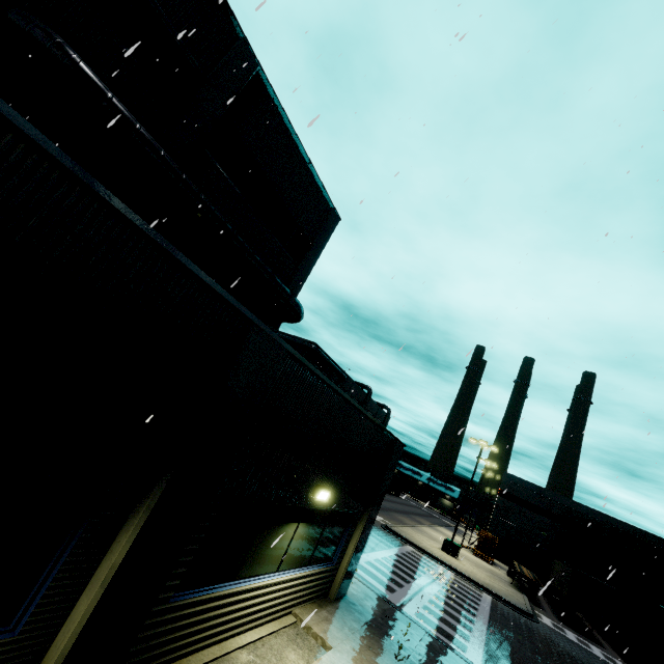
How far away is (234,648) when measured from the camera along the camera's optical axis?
240 inches

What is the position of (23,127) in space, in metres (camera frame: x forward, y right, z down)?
(2.35, -2.19, -1.45)

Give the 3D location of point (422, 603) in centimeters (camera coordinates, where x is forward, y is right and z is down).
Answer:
(1408, 385, 1150)

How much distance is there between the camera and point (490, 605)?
63.9 ft

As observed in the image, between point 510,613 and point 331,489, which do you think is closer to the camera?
point 331,489

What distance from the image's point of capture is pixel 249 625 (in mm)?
6703

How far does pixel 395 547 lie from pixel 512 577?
2026cm

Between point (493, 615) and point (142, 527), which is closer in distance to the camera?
point (142, 527)

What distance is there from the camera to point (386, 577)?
15047mm

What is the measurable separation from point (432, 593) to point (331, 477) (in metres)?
12.9

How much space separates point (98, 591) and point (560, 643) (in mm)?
26405

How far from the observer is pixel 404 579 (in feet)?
52.7

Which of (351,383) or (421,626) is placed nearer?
(421,626)

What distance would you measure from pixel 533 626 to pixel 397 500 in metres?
44.6

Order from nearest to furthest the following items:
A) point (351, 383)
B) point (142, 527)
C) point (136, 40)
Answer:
point (142, 527) → point (136, 40) → point (351, 383)

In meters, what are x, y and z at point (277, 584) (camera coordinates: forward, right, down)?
(7.23, -1.19, 5.50)

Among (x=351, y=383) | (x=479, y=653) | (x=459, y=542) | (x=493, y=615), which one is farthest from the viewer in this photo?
(x=351, y=383)

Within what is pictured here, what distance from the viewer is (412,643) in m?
9.47

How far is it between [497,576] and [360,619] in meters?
28.7

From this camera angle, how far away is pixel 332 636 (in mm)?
7855

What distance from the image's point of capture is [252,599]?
6574 mm

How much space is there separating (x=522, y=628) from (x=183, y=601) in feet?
71.5

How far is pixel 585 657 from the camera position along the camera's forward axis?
1875cm
